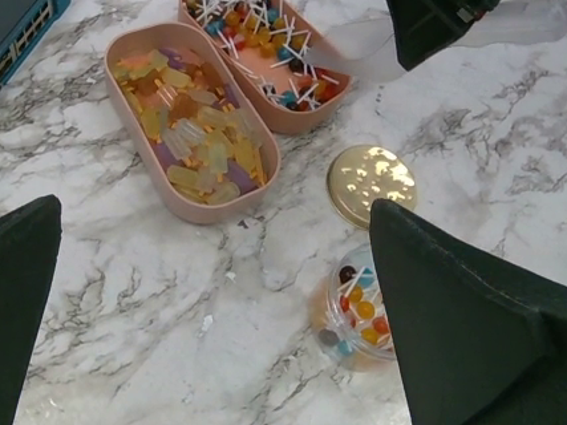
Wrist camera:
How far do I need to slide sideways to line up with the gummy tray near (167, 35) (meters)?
0.059 meters left.
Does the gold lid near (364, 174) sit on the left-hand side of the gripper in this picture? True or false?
False.
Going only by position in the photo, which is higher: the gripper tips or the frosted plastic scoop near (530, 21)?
In the photo, the frosted plastic scoop near (530, 21) appears higher than the gripper tips.
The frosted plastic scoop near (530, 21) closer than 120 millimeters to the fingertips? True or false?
False.
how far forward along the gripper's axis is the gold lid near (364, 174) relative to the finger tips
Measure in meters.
Around 0.205 meters to go.
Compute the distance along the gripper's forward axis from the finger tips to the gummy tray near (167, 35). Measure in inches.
I'd say 12.4 inches.
